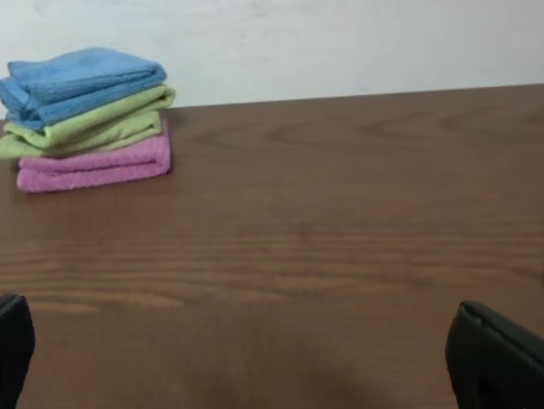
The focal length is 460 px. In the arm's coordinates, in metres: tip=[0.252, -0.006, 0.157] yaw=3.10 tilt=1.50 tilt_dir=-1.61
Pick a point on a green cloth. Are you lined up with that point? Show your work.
Green cloth: at (116, 124)
Going straight down, the gripper lands: below the picture
Offset right in the picture ≈ -0.134 m
Offset up in the picture ≈ 0.369 m
Picture right, in the arm's axes = (cos(yaw), sin(yaw)) = (cos(3.10), sin(3.10)) = (-0.999, 0.042)
Picture up, in the arm's axes = (-sin(yaw), cos(yaw)) = (-0.042, -0.999)
Move = offset right × picture right + offset up × picture up = -0.134 × (-0.999, 0.042) + 0.369 × (-0.042, -0.999) = (0.118, -0.374) m
Target = tip + move = (0.252, -0.006) + (0.118, -0.374) = (0.370, -0.380) m
Length of the move = √(0.118² + (-0.374)²) = 0.392 m
Lined up (within 0.02 m)? 0.392 ≥ 0.02, so no
